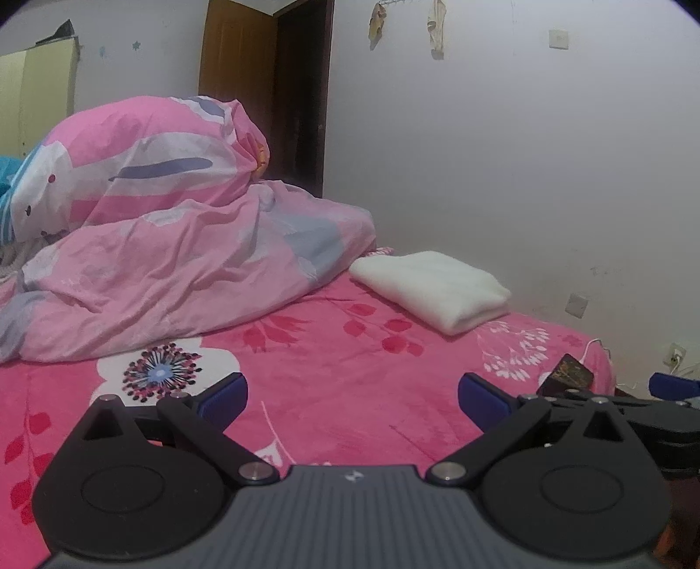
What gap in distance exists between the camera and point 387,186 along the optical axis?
162.4 cm

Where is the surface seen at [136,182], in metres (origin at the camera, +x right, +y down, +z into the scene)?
(-0.484, -0.264, 0.571)

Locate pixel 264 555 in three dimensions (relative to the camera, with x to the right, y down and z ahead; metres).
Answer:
(-0.014, 0.040, 0.038)

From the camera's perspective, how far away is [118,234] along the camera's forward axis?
48.9 centimetres

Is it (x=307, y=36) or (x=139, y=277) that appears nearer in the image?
(x=139, y=277)

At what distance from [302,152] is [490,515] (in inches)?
93.07

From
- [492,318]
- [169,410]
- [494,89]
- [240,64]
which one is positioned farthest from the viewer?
[240,64]

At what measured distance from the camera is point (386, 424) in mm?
347

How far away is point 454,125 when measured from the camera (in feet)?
4.088

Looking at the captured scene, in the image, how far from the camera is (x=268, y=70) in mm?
2012

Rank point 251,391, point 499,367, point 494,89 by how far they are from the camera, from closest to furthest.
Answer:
point 251,391, point 499,367, point 494,89

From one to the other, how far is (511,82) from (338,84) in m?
1.065

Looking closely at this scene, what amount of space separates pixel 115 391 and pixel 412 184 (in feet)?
4.882

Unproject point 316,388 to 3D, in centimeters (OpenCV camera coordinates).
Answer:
(-4.7, 10.9, 40.2)

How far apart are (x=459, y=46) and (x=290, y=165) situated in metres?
1.710

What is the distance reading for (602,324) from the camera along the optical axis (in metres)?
1.005

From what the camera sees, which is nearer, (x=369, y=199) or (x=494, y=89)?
(x=494, y=89)

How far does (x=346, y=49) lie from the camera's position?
150.6cm

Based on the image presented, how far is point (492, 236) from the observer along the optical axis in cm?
128.3

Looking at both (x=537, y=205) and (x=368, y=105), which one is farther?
(x=368, y=105)

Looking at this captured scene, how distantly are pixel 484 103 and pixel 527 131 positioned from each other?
230 mm

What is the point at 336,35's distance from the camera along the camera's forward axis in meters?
1.516

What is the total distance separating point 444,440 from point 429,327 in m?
0.240
